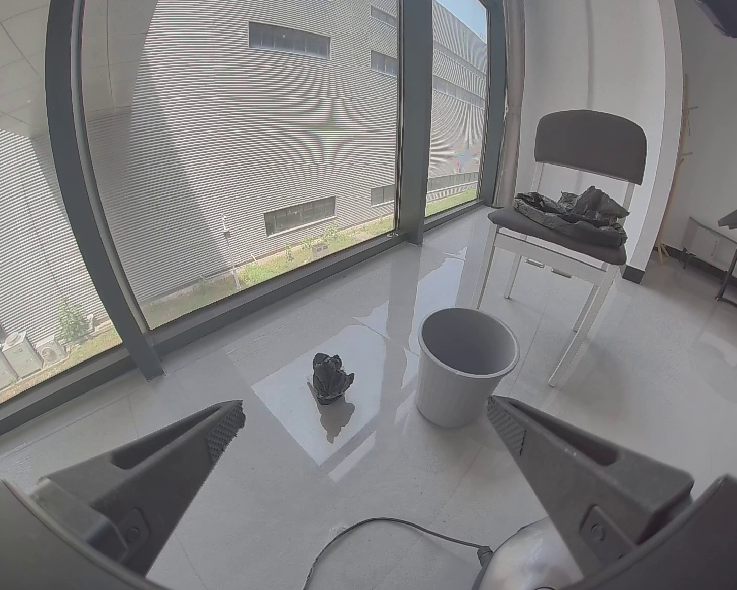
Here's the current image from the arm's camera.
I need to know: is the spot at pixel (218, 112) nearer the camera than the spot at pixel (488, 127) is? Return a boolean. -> True
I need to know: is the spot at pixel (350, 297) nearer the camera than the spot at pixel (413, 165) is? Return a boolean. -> True
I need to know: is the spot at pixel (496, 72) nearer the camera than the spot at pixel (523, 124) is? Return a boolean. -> True
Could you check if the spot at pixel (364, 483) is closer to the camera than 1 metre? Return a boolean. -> True
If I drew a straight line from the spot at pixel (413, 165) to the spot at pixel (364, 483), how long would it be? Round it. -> ~1.4 metres.
